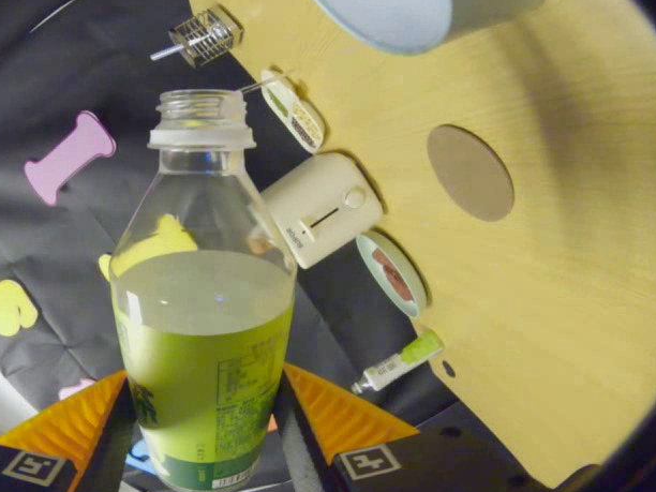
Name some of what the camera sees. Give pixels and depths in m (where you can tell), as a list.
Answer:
- light wooden counter [583, 264]
- oval dish [293, 112]
- squeeze tube [399, 362]: 0.634 m
- cream box-shaped gadget [321, 208]: 0.458 m
- round brown coaster [470, 173]: 0.311 m
- clear plastic bottle [203, 284]

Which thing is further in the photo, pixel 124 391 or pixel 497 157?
pixel 497 157

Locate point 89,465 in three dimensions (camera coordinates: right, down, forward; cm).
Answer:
(-5.1, 6.7, 5.4)

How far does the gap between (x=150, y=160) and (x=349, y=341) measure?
28.39 inches

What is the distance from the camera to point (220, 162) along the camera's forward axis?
0.282 feet

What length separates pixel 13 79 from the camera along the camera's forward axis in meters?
0.534

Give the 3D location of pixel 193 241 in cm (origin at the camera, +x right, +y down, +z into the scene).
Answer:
(-3.3, -0.1, 8.2)

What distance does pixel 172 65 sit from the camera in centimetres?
65.0

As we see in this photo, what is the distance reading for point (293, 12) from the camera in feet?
1.105

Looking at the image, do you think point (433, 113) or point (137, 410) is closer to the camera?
point (137, 410)

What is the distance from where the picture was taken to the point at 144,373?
0.085 m

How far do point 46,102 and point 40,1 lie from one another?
1.141ft

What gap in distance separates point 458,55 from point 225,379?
25.5cm

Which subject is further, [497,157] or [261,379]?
[497,157]

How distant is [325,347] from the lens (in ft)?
2.879

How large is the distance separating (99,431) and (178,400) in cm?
2.7

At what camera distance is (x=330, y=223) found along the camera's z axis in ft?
1.543

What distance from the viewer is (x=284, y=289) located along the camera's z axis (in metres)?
0.096
